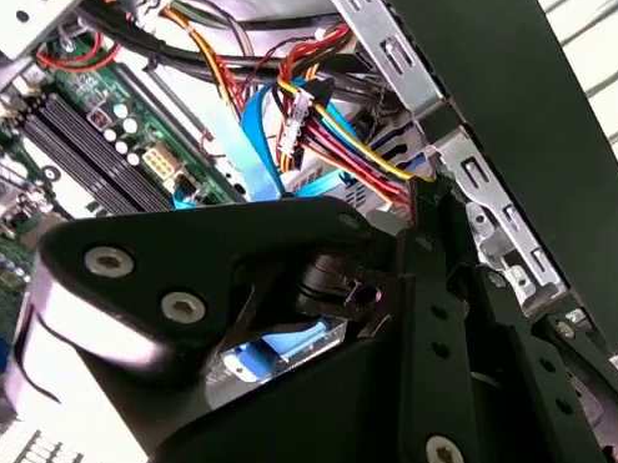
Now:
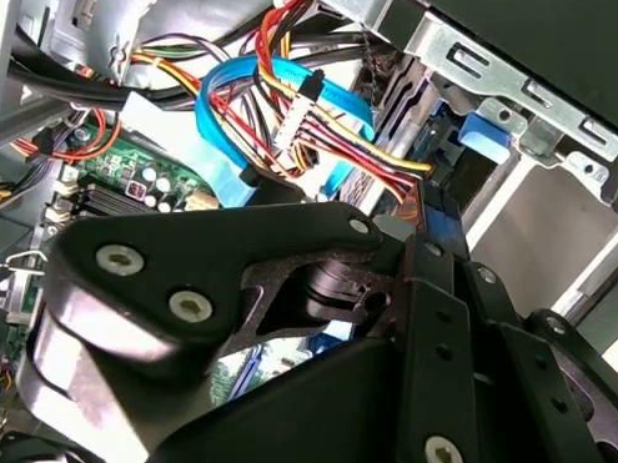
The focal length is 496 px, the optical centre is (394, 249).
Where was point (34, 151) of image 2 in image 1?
hidden
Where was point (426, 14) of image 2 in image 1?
[460, 126]
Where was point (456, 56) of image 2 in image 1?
[467, 166]
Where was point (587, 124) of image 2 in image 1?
[537, 252]
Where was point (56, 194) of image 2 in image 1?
[10, 87]
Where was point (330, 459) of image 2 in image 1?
on the gripper
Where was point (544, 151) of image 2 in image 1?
[495, 255]
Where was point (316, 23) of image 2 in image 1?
[342, 60]
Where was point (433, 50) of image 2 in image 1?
[453, 154]
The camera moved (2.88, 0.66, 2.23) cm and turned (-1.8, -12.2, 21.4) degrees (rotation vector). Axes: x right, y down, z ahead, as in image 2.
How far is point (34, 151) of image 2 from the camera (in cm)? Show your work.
In image 1: hidden, so can't triangulate
Depth by eye ≈ 25.5 cm
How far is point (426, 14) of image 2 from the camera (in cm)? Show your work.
In image 1: (460, 126)
Lens distortion: small
Corrected for the turn = (460, 126) rotated by (1.8, 12.2, -21.4) degrees = (514, 67)
Parallax in x = 514 − 426 = 88 px
Pixels from centre = 514 − 394 = 120 px
Depth = (focal length × move right − pixels from centre × move ahead) ÷ parallax = (496 × 2.88 − 120 × 2.23) ÷ 88 = (1428.48 − 267.6) ÷ 88 = 1160.88 ÷ 88 = 13.2 cm
